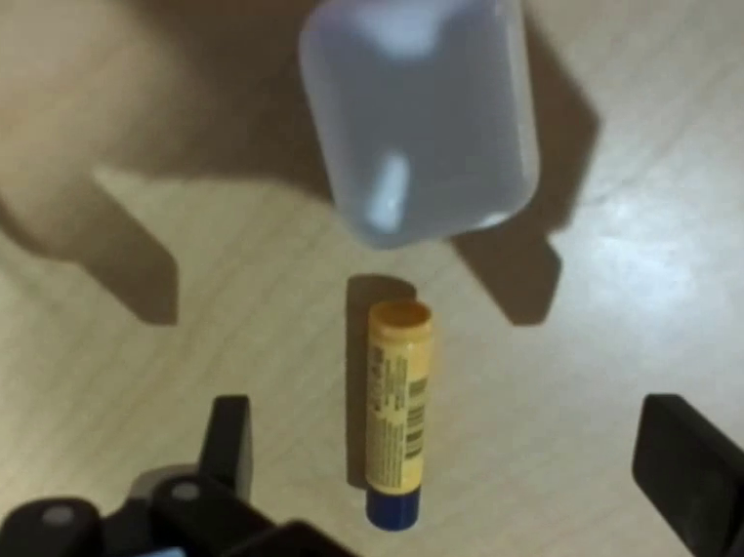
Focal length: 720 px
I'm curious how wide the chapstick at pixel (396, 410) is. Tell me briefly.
For the chapstick at pixel (396, 410), the width is 0.6 inches.
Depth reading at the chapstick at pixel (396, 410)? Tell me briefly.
The z-distance from the camera to the chapstick at pixel (396, 410) is 7.4 inches.
